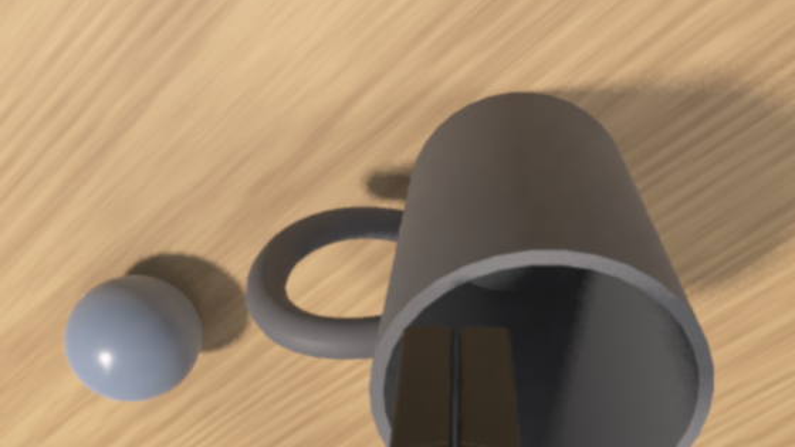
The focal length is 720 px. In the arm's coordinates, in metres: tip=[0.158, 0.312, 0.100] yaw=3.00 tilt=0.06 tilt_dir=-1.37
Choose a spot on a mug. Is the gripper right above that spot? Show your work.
Mug: pixel (567, 324)
Going straight down, the gripper lands at: (465, 155)
Offset right in the picture: about 0.034 m
Offset up in the picture: about -0.046 m
Picture right, in the arm's axes = (cos(yaw), sin(yaw)) = (cos(3.00), sin(3.00)) = (-0.990, 0.141)
Picture up, in the arm's axes = (-sin(yaw), cos(yaw)) = (-0.141, -0.990)
Move = offset right * picture right + offset up * picture up = 0.034 * (-0.990, 0.141) + (-0.046) * (-0.141, -0.990) = (-0.027, 0.050) m
Target = tip + move = (0.158, 0.312) + (-0.027, 0.050) = (0.131, 0.362) m
Distance to move = sqrt((-0.027)^2 + 0.050^2) = 0.057 m
Lined up (within 0.02 m)? 0.057 >= 0.02, so no
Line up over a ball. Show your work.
Ball: pixel (132, 338)
Going straight down, the gripper lands at: (465, 155)
Offset right in the picture: about -0.102 m
Offset up in the picture: about -0.050 m
Picture right, in the arm's axes = (cos(yaw), sin(yaw)) = (cos(3.00), sin(3.00)) = (-0.990, 0.141)
Picture up, in the arm's axes = (-sin(yaw), cos(yaw)) = (-0.141, -0.990)
Move = offset right * picture right + offset up * picture up = -0.102 * (-0.990, 0.141) + (-0.050) * (-0.141, -0.990) = (0.108, 0.035) m
Target = tip + move = (0.158, 0.312) + (0.108, 0.035) = (0.266, 0.347) m
Distance to move = sqrt(0.108^2 + 0.035^2) = 0.114 m
Already lined up (within 0.02 m)? 0.114 >= 0.02, so no
